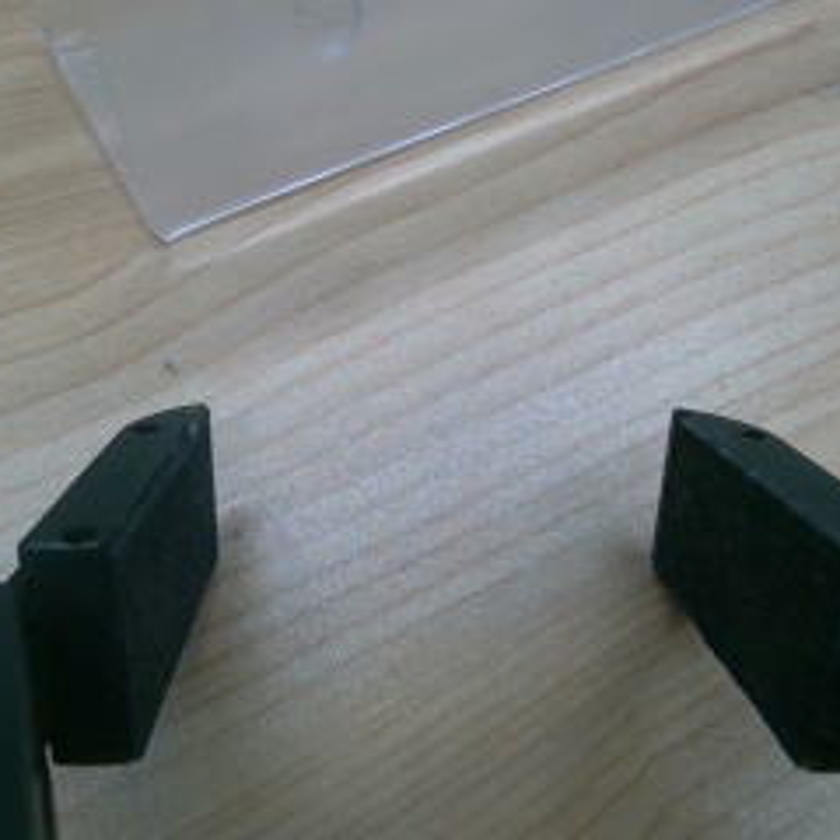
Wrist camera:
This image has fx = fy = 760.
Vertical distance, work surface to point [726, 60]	0.000m.
